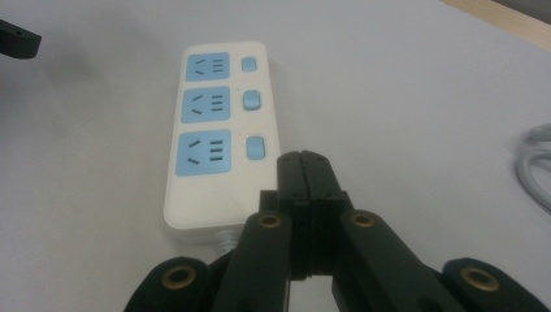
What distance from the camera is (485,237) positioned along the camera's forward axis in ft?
0.592

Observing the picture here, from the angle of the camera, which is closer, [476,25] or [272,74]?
[272,74]

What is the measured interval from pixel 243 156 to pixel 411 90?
171 millimetres

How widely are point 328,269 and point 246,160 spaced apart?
107mm

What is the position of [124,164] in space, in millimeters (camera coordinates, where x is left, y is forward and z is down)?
(113, 211, 6)

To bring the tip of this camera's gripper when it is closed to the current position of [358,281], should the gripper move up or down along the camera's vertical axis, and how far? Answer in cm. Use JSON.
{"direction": "down", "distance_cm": 2.0}

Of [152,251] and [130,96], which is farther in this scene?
[130,96]

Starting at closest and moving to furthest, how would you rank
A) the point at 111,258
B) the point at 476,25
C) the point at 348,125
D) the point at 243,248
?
the point at 243,248, the point at 111,258, the point at 348,125, the point at 476,25

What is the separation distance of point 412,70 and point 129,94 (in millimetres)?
263

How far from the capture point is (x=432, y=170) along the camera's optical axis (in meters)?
0.207

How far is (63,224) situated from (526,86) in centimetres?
39.1

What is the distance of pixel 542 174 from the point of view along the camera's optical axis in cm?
20.5

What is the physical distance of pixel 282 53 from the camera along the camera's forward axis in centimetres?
28.1

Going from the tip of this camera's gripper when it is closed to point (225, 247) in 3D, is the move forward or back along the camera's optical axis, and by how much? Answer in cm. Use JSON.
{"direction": "forward", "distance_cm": 4.4}

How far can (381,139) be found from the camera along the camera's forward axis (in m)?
0.223

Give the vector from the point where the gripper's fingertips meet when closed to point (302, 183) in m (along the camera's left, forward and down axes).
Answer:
(0.000, -0.022, 0.002)

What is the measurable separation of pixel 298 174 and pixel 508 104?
25.0cm

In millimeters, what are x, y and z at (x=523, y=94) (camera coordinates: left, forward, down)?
(-221, 250, -55)

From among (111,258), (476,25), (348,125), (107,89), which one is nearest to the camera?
(111,258)

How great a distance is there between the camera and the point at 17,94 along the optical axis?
251 millimetres

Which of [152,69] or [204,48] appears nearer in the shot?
[204,48]

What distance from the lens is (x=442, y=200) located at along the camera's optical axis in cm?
19.5

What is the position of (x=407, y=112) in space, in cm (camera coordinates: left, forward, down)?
(-11.2, 23.8, -3.7)

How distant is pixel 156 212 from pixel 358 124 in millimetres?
167

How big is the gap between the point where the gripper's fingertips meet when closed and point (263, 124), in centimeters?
8.8

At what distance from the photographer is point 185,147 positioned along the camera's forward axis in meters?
0.183

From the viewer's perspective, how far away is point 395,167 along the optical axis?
20.9cm
